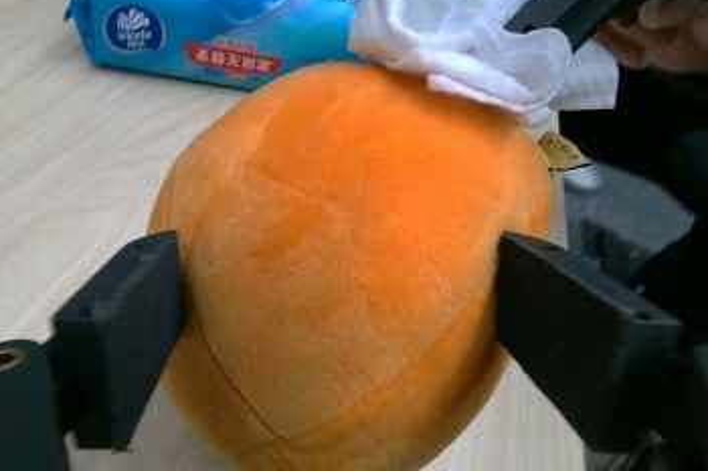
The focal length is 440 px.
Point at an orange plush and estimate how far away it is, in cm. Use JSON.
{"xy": [346, 193], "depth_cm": 8.1}
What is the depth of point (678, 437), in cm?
6.0
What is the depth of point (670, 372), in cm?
6.3
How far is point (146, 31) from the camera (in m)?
0.27
